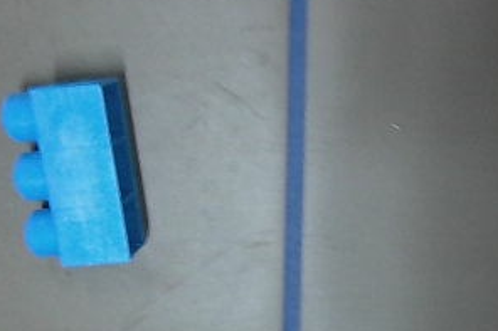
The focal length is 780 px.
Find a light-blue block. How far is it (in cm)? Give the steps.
Pixel: (83, 172)
Opposite edges: (60, 80), (91, 266)
Span in the image = sqrt((91 - 60)^2 + (266 - 80)^2) = 189 px
Real span ≈ 10.0 cm
Distance from the camera = focal length * real span / span in the image = 780 * 10.0 / 189 = 41.3 cm
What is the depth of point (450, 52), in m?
0.416
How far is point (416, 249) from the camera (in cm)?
44.1
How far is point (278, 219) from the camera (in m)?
0.440
